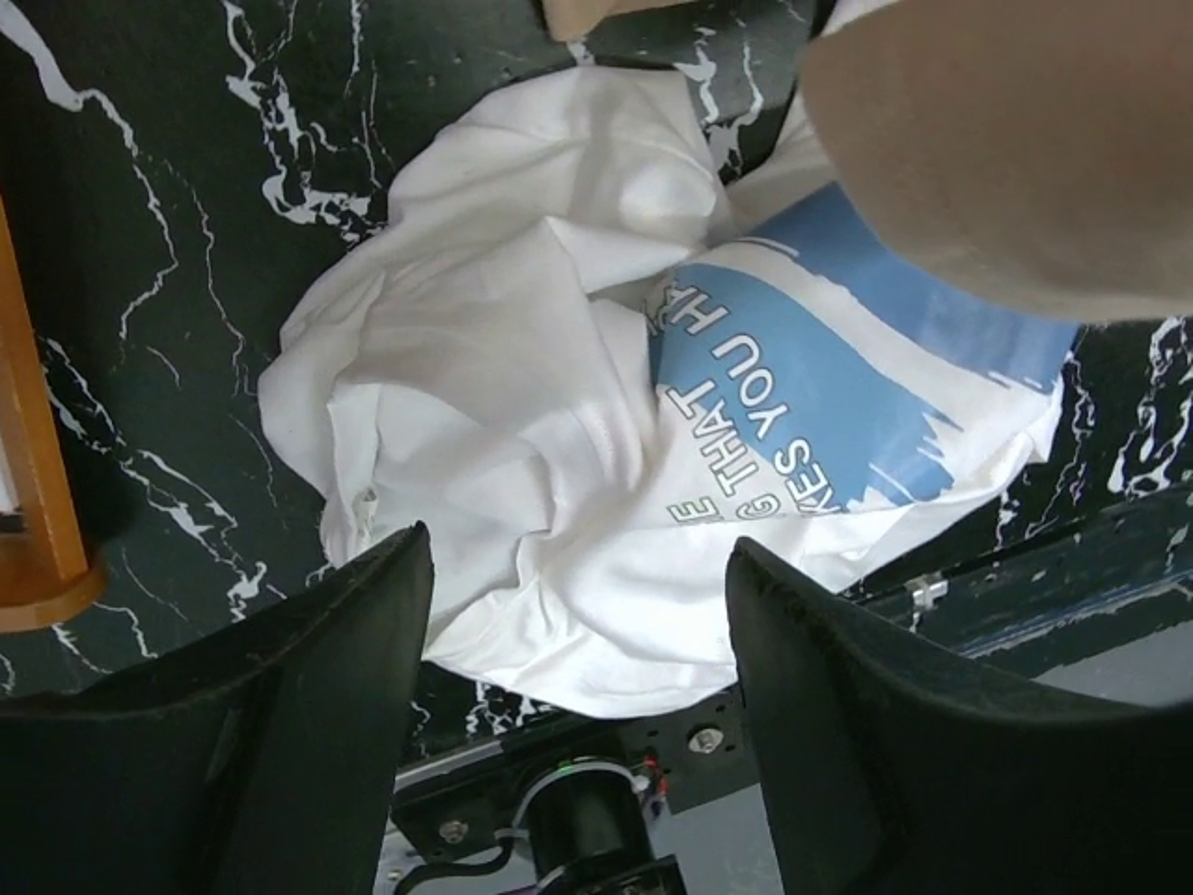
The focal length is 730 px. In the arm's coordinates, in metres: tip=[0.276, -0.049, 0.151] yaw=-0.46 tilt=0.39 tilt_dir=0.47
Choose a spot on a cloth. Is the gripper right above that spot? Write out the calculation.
Cloth: at (461, 383)
Going straight down, the gripper lands at: (535, 437)
Error right in the image ≈ -0.018 m
Error up in the image ≈ 0.020 m
Image right, in the arm's axes = (cos(yaw), sin(yaw)) = (cos(-0.46), sin(-0.46)) = (0.896, -0.444)
Image up, in the arm's axes = (-sin(yaw), cos(yaw)) = (0.444, 0.896)
Move = error right × image right + error up × image up = -0.018 × (0.896, -0.444) + 0.020 × (0.444, 0.896) = (-0.007, 0.026) m
Target = tip + move = (0.276, -0.049) + (-0.007, 0.026) = (0.269, -0.023) m
Length of the move = √((-0.007)² + 0.026²) = 0.027 m
Lined up (within 0.02 m)? 0.027 ≥ 0.02, so no
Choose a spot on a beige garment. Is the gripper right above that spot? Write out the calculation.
Beige garment: at (1009, 138)
Going straight down, the gripper lands at: (535, 437)
Error right in the image ≈ 0.060 m
Error up in the image ≈ 0.078 m
Image right, in the arm's axes = (cos(yaw), sin(yaw)) = (cos(-0.46), sin(-0.46)) = (0.896, -0.444)
Image up, in the arm's axes = (-sin(yaw), cos(yaw)) = (0.444, 0.896)
Move = error right × image right + error up × image up = 0.060 × (0.896, -0.444) + 0.078 × (0.444, 0.896) = (0.088, 0.043) m
Target = tip + move = (0.276, -0.049) + (0.088, 0.043) = (0.364, -0.006) m
Length of the move = √(0.088² + 0.043²) = 0.098 m
Lined up (within 0.02 m)? 0.098 ≥ 0.02, so no
